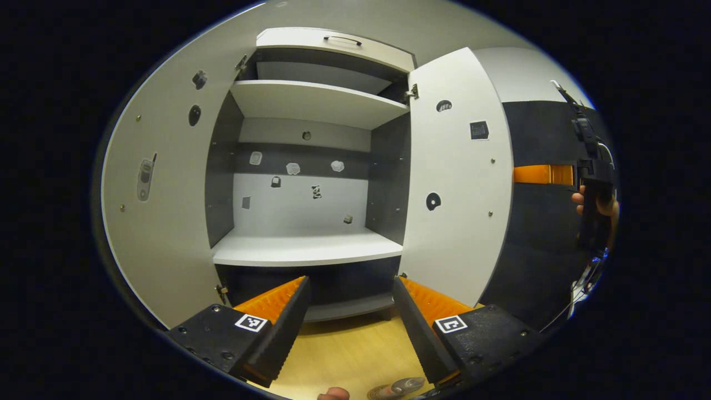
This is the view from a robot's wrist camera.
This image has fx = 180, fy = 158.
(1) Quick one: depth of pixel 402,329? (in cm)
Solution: 41.5cm
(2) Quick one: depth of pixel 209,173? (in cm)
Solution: 27.8cm
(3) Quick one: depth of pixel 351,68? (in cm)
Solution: 40.5cm
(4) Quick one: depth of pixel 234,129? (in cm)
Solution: 39.4cm
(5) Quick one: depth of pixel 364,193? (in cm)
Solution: 65.6cm
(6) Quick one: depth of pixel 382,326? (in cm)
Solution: 44.0cm
